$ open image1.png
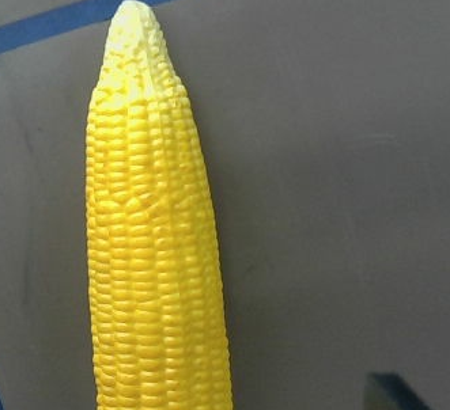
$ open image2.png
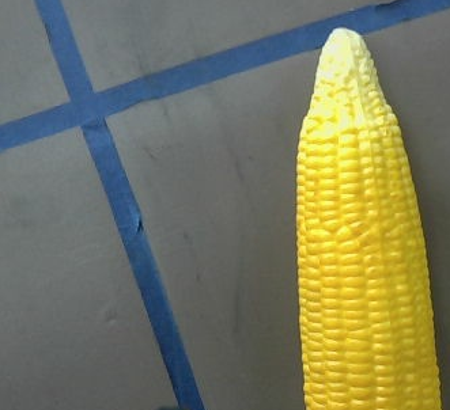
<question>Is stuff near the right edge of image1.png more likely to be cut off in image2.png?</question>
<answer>yes</answer>
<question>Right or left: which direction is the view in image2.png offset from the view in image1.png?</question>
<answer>left</answer>
